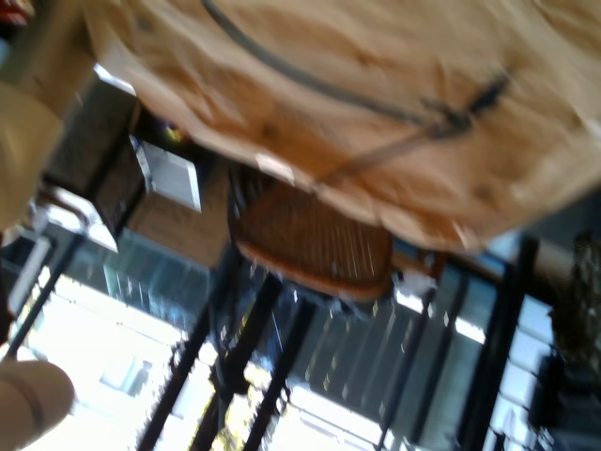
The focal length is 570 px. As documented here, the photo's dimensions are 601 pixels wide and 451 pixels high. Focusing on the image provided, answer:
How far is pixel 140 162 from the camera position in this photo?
6.514 feet

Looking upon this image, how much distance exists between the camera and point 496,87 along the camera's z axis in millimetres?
469

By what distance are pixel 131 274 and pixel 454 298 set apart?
72.00 inches

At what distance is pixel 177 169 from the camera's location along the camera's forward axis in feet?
6.285

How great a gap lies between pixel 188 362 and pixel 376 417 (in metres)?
1.554

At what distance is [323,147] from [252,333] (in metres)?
2.127

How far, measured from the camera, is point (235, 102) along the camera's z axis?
643mm

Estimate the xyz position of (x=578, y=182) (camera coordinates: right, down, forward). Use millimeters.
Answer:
(252, -42, 518)

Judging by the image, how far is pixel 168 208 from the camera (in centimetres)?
255.2

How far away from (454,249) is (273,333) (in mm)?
2519

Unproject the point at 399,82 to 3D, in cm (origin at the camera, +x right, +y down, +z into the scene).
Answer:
(9.0, -13.0, 50.8)

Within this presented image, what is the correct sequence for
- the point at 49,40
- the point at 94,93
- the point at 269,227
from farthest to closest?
1. the point at 94,93
2. the point at 269,227
3. the point at 49,40

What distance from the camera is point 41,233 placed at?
6.850ft

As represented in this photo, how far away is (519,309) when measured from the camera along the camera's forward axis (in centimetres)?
257.6

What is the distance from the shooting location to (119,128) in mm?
1876

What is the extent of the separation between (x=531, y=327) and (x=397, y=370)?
100.4 centimetres

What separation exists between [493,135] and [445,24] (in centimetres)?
12.8

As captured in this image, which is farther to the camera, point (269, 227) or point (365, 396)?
point (365, 396)

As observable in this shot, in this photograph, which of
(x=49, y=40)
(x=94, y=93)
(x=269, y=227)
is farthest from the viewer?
(x=94, y=93)

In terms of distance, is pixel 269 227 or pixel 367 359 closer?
pixel 269 227

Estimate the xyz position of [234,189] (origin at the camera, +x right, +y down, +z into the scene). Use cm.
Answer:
(-23.1, -14.4, 206.4)

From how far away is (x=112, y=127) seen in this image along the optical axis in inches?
101.22

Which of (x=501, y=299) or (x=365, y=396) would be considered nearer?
(x=501, y=299)
